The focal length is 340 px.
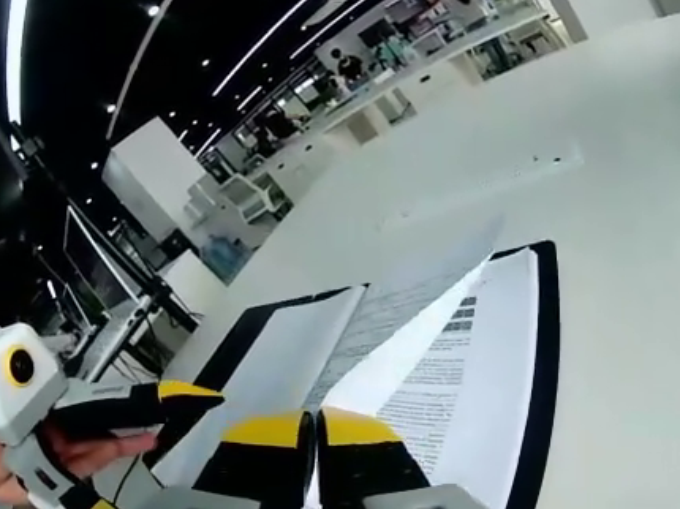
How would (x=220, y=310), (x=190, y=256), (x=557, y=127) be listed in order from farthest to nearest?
1. (x=190, y=256)
2. (x=220, y=310)
3. (x=557, y=127)

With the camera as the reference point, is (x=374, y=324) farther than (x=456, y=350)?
Yes

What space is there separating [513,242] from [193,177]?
4831mm

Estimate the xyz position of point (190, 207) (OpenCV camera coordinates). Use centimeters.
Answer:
(-193.7, -62.7, 402.8)

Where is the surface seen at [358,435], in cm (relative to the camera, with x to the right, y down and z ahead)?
(0.6, 5.0, 8.4)

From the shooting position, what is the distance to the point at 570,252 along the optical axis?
223 millimetres

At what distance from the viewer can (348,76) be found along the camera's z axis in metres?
4.96

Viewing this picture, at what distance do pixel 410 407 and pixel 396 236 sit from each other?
0.26m

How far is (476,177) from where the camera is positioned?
414 millimetres

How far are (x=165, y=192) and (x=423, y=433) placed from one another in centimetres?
465.8

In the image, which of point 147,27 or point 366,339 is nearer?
point 366,339

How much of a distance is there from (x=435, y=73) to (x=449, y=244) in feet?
6.74

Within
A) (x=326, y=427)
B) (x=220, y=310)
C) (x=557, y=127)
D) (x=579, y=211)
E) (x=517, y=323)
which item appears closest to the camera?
(x=326, y=427)

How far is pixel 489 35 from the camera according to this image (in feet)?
5.57

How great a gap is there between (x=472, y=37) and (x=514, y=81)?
6.974 feet

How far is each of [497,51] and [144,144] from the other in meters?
4.94

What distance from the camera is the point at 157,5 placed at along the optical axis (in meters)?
2.05

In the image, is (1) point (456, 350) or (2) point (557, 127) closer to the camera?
(1) point (456, 350)

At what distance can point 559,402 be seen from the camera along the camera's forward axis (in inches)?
5.83

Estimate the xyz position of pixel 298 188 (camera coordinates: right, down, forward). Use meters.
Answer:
(-0.376, -0.602, 2.997)

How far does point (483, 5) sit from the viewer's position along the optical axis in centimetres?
307.4

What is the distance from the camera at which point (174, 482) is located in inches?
10.89

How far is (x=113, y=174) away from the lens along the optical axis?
12.995 feet
